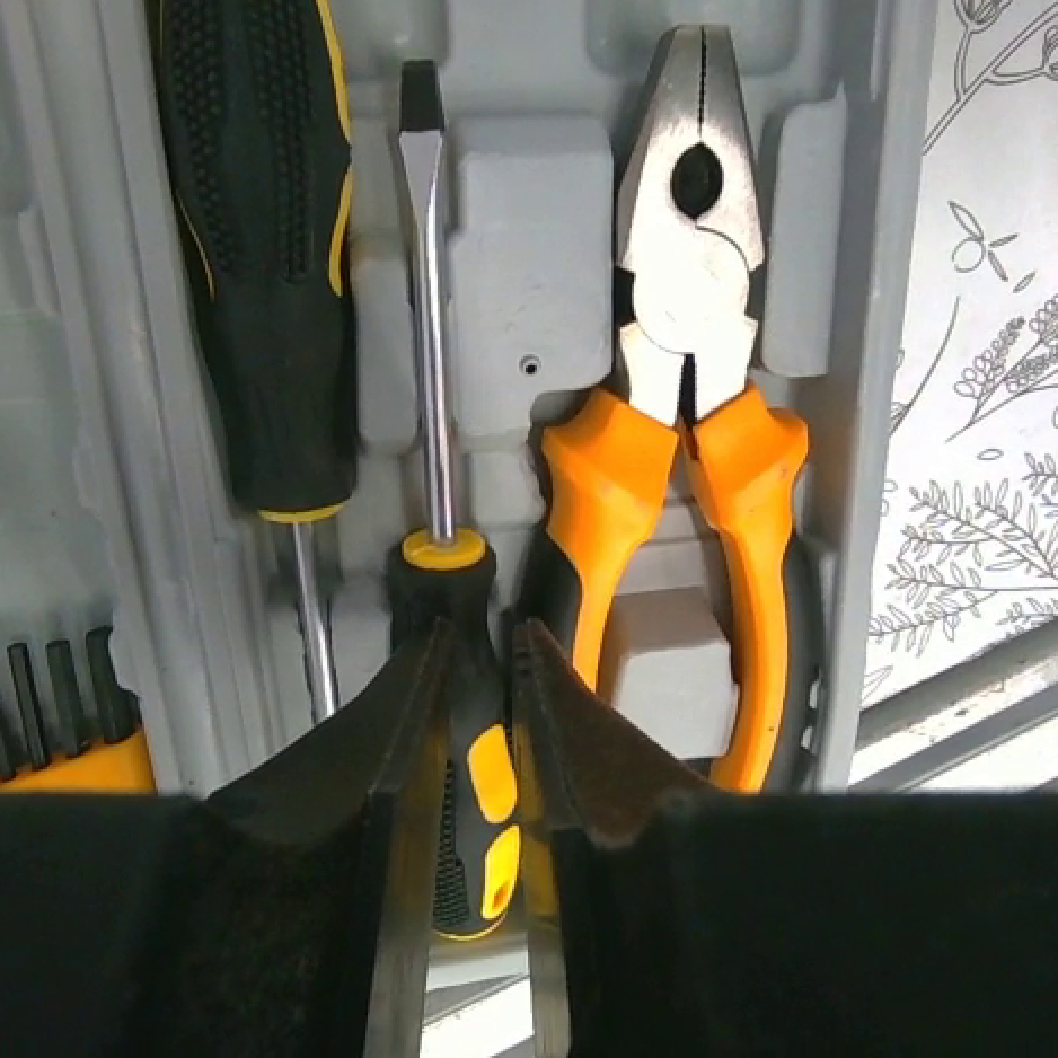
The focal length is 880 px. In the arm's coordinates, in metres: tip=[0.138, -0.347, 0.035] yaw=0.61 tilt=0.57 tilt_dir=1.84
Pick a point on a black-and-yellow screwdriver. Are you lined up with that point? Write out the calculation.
Black-and-yellow screwdriver: pixel (251, 66)
Where the gripper would land: (473, 628)
Offset right in the picture ≈ -0.030 m
Offset up in the picture ≈ 0.086 m
Picture right, in the arm's axes = (cos(yaw), sin(yaw)) = (cos(0.61), sin(0.61)) = (0.820, 0.573)
Picture up, in the arm's axes = (-sin(yaw), cos(yaw)) = (-0.573, 0.820)
Move = offset right × picture right + offset up × picture up = -0.030 × (0.820, 0.573) + 0.086 × (-0.573, 0.820) = (-0.074, 0.053) m
Goal = tip + move = (0.138, -0.347) + (-0.074, 0.053) = (0.064, -0.294) m
Distance to move = √((-0.074)² + 0.053²) = 0.091 m
Lined up (within 0.02 m)? 0.091 ≥ 0.02, so no
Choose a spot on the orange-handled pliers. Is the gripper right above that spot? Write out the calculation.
Orange-handled pliers: pixel (686, 217)
Where the gripper would land: (473, 628)
Offset right in the picture ≈ 0.035 m
Offset up in the picture ≈ 0.067 m
Picture right, in the arm's axes = (cos(yaw), sin(yaw)) = (cos(0.61), sin(0.61)) = (0.820, 0.573)
Picture up, in the arm's axes = (-sin(yaw), cos(yaw)) = (-0.573, 0.820)
Move = offset right × picture right + offset up × picture up = 0.035 × (0.820, 0.573) + 0.067 × (-0.573, 0.820) = (-0.010, 0.075) m
Goal = tip + move = (0.138, -0.347) + (-0.010, 0.075) = (0.128, -0.272) m
Distance to move = √((-0.010)² + 0.075²) = 0.076 m
Lined up (within 0.02 m)? 0.076 ≥ 0.02, so no
